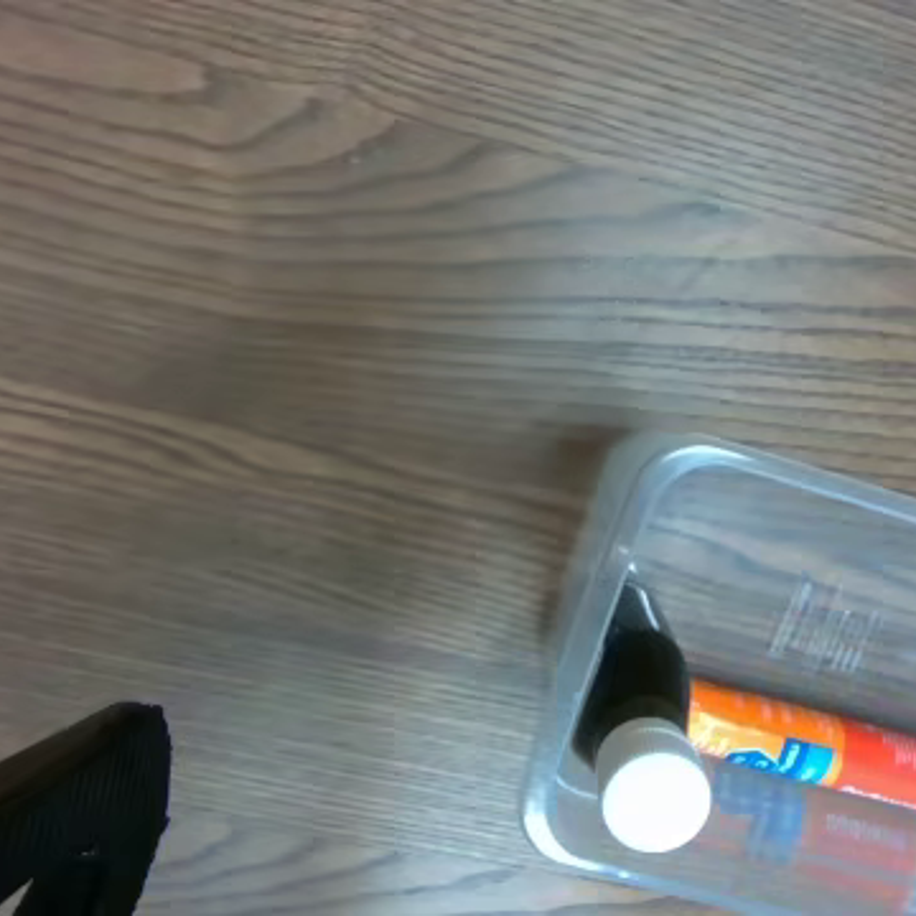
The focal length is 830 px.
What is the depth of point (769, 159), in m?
0.31
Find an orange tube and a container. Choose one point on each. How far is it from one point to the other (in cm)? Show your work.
Orange tube: pixel (787, 739), depth ≈ 31.7 cm
Container: pixel (853, 601), depth ≈ 34.1 cm
Gap across the image ≈ 5.9 cm
Depth gap = 34.1 − 31.7 = 2.4 cm
Distance = √(gap across the image² + depth gap²) = √(5.9² + 2.4²) = 6.4 cm
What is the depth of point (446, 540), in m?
0.32
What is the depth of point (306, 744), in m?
0.33
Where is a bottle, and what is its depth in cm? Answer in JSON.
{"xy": [634, 746], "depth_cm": 22.5}
